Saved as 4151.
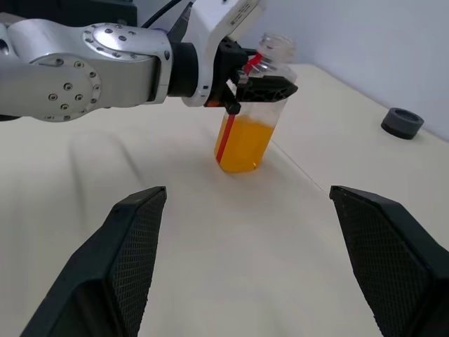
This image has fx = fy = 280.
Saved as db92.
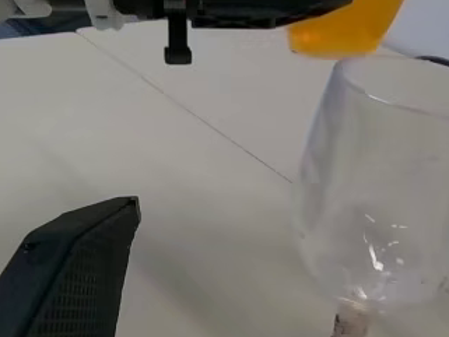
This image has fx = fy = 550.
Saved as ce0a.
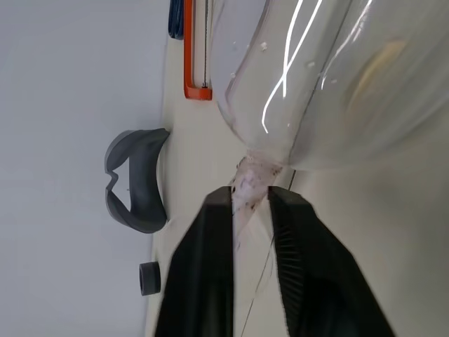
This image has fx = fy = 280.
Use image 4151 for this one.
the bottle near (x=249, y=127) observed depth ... 296 millimeters
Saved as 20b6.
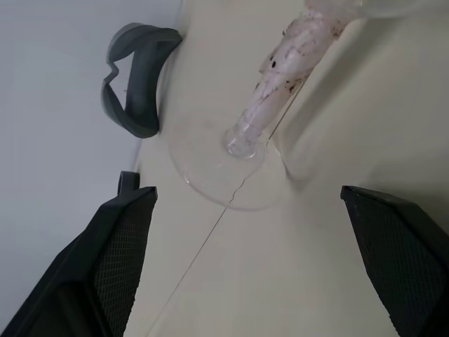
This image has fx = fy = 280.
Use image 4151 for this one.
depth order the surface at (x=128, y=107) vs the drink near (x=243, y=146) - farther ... the drink near (x=243, y=146)
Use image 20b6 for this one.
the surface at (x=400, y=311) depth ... 69 millimeters
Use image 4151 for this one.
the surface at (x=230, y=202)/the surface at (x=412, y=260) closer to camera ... the surface at (x=412, y=260)
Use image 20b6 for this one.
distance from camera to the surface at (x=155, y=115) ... 445 millimeters
